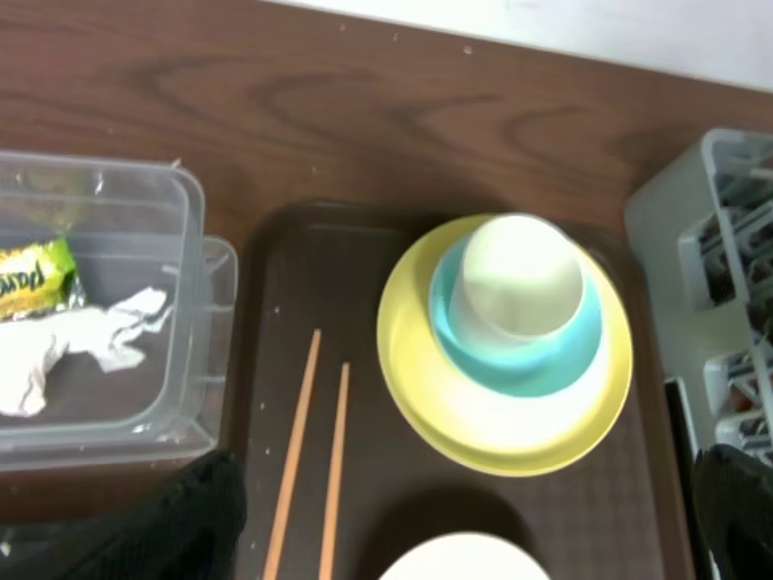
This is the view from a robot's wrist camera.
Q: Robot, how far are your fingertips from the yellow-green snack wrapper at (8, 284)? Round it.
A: ~13 inches
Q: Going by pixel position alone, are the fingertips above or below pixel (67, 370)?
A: below
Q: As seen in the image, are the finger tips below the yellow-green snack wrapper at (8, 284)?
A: yes
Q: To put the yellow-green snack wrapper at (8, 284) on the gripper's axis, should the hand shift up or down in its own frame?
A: down
